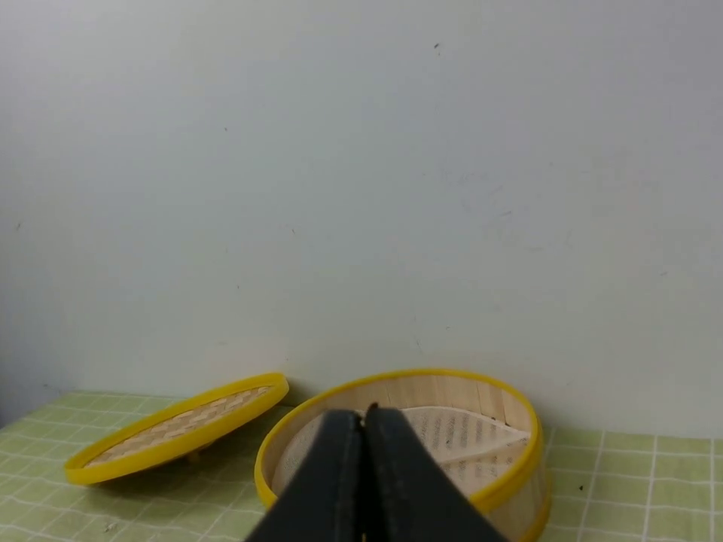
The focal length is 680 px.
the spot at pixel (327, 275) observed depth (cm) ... 77.6
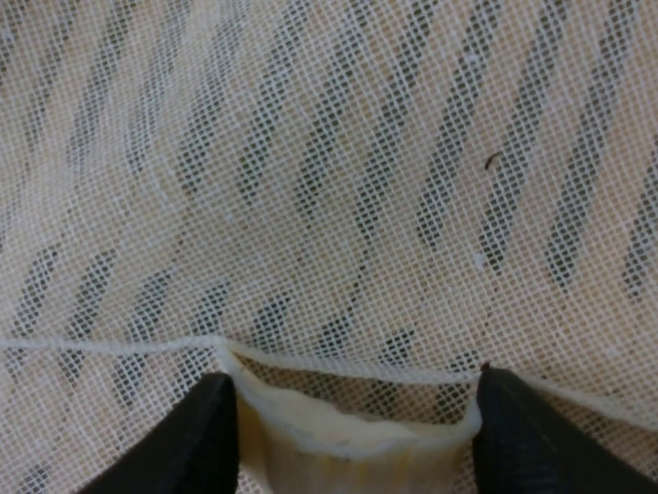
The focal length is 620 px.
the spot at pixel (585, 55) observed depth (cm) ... 12.5
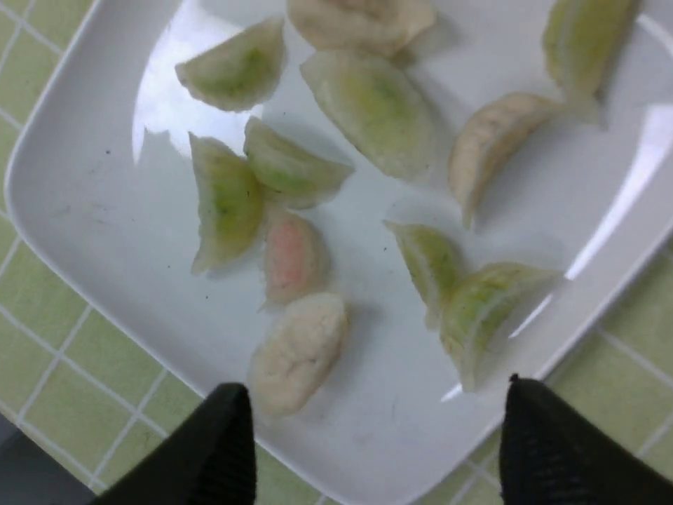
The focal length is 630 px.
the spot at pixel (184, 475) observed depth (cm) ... 8.4
